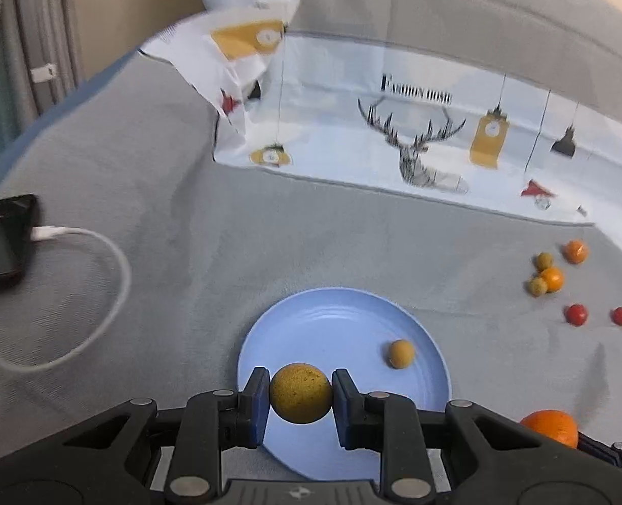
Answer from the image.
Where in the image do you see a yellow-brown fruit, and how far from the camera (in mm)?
(301, 393), 121mm

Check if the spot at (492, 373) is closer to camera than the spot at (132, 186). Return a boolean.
False

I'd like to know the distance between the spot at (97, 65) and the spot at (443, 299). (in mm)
~925mm.

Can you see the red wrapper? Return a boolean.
False

